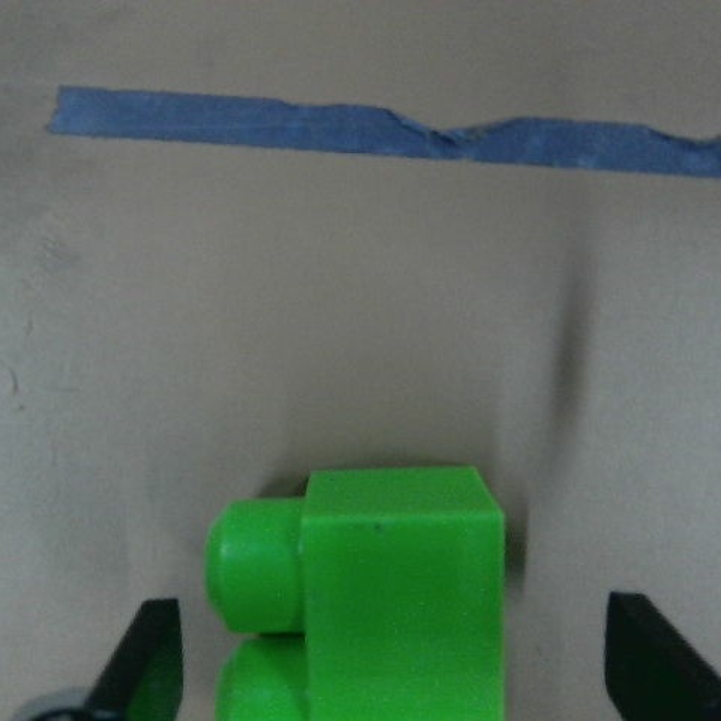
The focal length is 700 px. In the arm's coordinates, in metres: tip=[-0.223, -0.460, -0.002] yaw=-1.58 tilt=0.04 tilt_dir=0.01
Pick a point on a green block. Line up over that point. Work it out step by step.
Green block: at (380, 567)
Spot straight below the gripper: (389, 612)
Error right in the image ~ -0.003 m
Error up in the image ~ 0.022 m
Image right, in the arm's axes = (cos(yaw), sin(yaw)) = (cos(-1.58), sin(-1.58)) = (-0.009, -1.000)
Image up, in the arm's axes = (-sin(yaw), cos(yaw)) = (1.000, -0.009)
Move = error right * image right + error up * image up = -0.003 * (-0.009, -1.000) + 0.022 * (1.000, -0.009) = (0.022, 0.003) m
Goal = tip + move = (-0.223, -0.460) + (0.022, 0.003) = (-0.201, -0.457) m
Length of the move = sqrt(0.022**2 + 0.003**2) = 0.022 m
Lined up already (within 0.02 m)? 0.022 >= 0.02, so no
